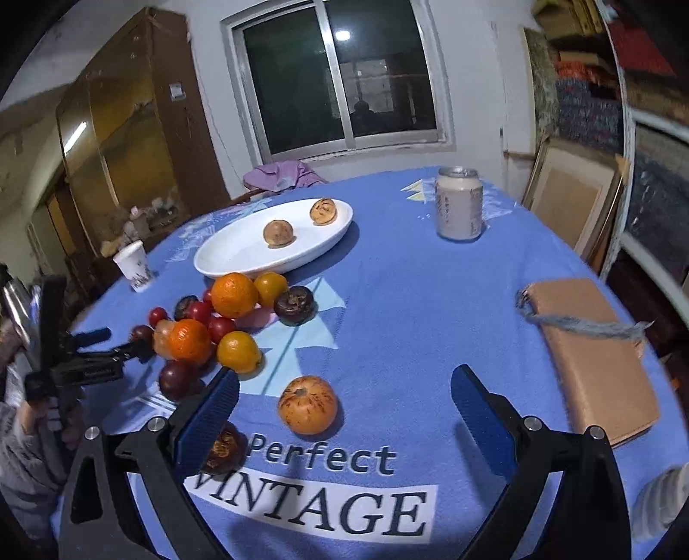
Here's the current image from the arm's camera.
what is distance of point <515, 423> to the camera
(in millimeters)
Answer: Roughly 64mm from the viewpoint.
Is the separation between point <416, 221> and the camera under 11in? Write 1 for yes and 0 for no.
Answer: 0
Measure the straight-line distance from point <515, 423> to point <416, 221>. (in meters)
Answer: Looks like 0.374m.
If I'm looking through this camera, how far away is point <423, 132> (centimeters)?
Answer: 128.9cm.
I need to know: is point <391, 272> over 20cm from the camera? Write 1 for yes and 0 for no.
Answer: 1
